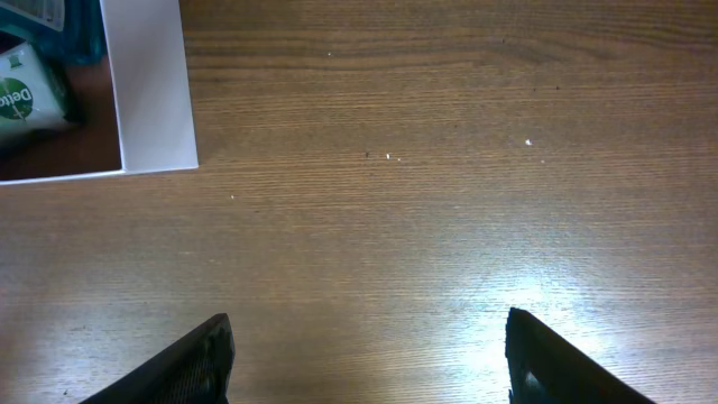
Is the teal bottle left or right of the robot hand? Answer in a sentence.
To line up with the teal bottle, the gripper must shift left.
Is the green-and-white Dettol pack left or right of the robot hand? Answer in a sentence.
To line up with the green-and-white Dettol pack, the gripper must shift left.
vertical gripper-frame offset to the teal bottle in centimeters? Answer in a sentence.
To line the gripper up with the teal bottle in its own frame, it must move 7.8cm up.
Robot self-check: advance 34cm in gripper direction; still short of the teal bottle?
No
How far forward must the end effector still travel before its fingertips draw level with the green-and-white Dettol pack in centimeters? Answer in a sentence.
The axial distance from the jaws to the green-and-white Dettol pack is 17.8cm.
